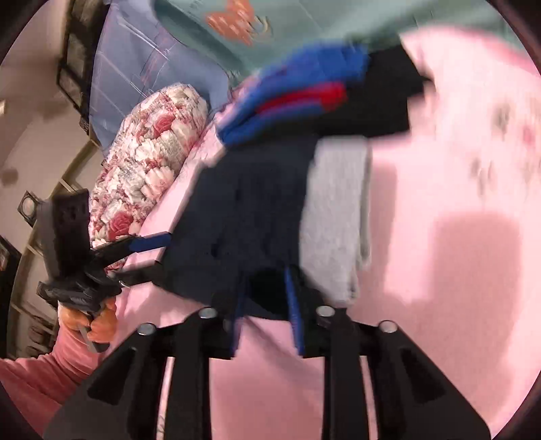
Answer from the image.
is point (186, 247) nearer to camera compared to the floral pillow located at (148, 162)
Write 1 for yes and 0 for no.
1
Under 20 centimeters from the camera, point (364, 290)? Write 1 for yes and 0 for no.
1
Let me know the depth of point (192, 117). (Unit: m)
Roughly 0.494 meters
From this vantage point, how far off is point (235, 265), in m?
Roughly 0.163 meters
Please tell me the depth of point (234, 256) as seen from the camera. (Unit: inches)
Roughly 6.6 inches
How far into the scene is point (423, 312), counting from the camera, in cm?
Roughly 9.2 centimeters
